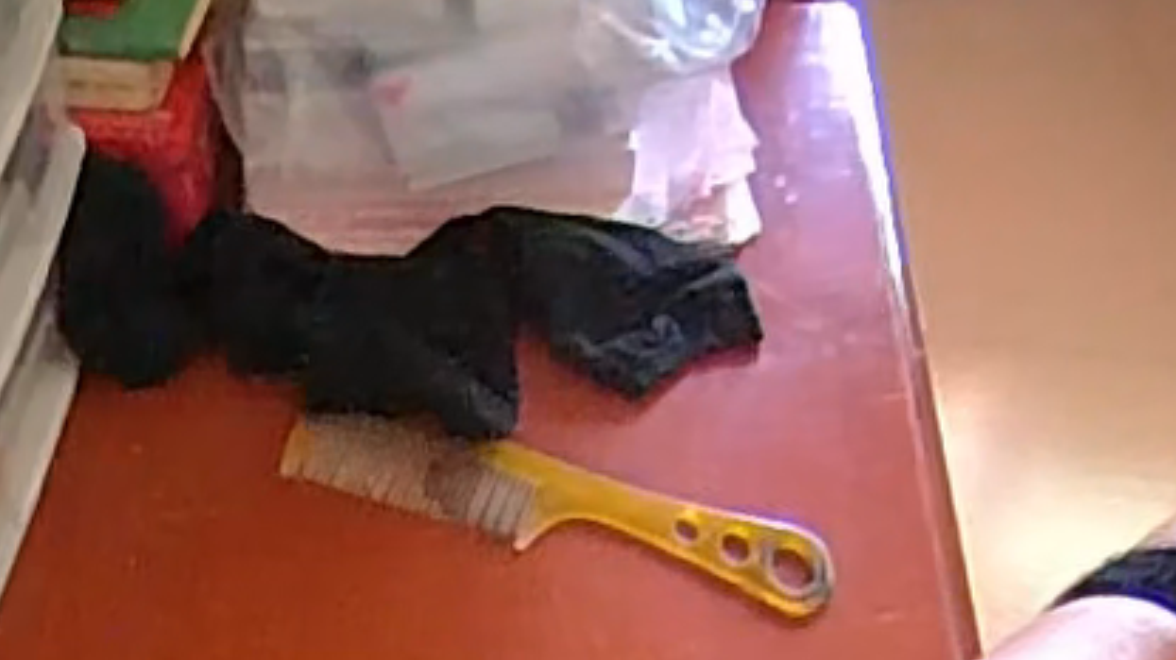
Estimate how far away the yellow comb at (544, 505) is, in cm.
62.9
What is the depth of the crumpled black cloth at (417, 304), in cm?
67.6
